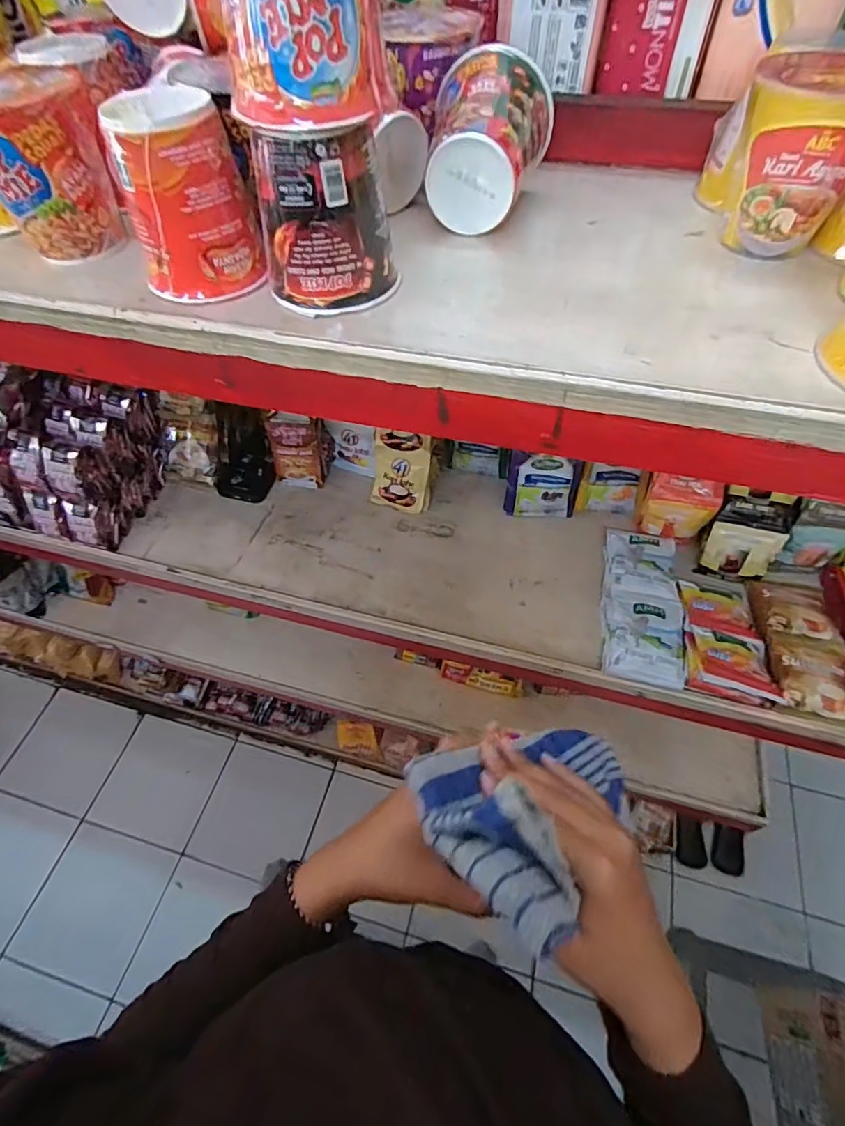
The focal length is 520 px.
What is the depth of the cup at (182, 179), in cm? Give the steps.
Endpoints: (147, 85), (218, 303)
True span ≈ 17.0 cm
Span in pixels = √((218 − 147)² + (303 − 85)²) = 229 px
Depth = focal length × true span ÷ span in pixels = 520 × 17.0 ÷ 229 = 38.6 cm
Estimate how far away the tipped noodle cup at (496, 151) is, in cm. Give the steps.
Endpoints: (507, 45), (472, 237)
True span ≈ 16.7 cm
Span in pixels = √((507 − 472)² + (237 − 45)²) = 195 px
Depth = focal length × true span ÷ span in pixels = 520 × 16.7 ÷ 195 = 44.5 cm
